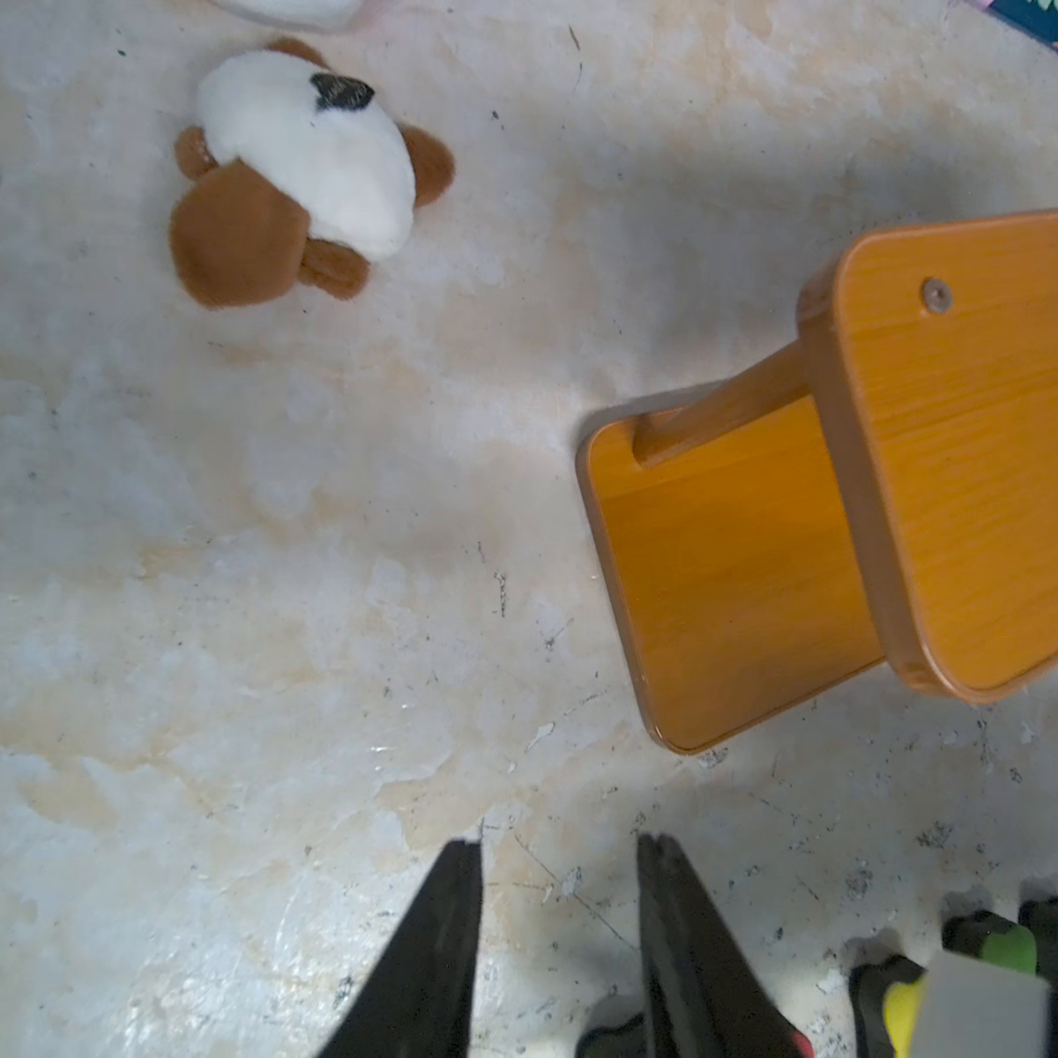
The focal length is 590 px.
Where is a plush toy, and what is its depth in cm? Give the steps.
Pixel: (317, 178)
Opposite edges: (198, 301), (363, 82)
Size in the image = sqrt((363 - 198)^2 + (301 - 82)^2) = 274 px
True size ≈ 9.2 cm
Distance = focal length * true size / size in the image = 590 * 9.2 / 274 = 19.8 cm
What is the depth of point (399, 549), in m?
0.226
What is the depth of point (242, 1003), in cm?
19.2
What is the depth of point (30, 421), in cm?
19.1
